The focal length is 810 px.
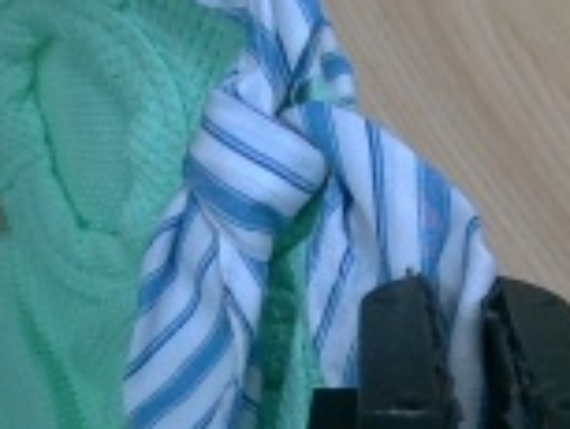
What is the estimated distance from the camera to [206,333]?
0.333 ft

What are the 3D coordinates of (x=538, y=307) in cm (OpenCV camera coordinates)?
(2.9, 1.0, 8.8)

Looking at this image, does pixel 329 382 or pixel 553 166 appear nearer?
pixel 329 382

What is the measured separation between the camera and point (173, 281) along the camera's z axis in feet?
0.348

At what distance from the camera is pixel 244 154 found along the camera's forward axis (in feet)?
0.327

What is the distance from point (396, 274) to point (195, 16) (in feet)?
0.179

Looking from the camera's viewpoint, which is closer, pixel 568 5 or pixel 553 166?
pixel 553 166

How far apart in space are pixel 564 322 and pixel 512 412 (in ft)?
0.044

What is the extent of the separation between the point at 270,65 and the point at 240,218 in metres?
0.021

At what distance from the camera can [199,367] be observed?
0.100 meters

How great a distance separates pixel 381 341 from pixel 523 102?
0.167 meters

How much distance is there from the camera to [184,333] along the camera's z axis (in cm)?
10.3

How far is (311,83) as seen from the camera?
0.109 metres

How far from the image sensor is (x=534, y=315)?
0.086 metres

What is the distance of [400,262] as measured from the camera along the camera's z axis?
91 millimetres

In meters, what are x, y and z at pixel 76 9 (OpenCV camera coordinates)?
(-0.033, -0.033, 0.142)

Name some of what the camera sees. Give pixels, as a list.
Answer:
- twisted ties (255, 166)

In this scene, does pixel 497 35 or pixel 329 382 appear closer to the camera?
pixel 329 382
